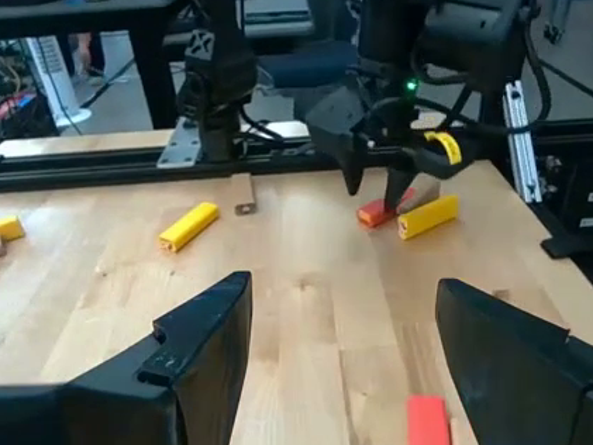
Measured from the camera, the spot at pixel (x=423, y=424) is twenty-eight centimetres away.
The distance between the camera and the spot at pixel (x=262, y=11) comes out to one hundred twenty centimetres.
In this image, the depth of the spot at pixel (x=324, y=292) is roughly forty-one centimetres.
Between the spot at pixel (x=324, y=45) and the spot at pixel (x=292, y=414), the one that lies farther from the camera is the spot at pixel (x=324, y=45).
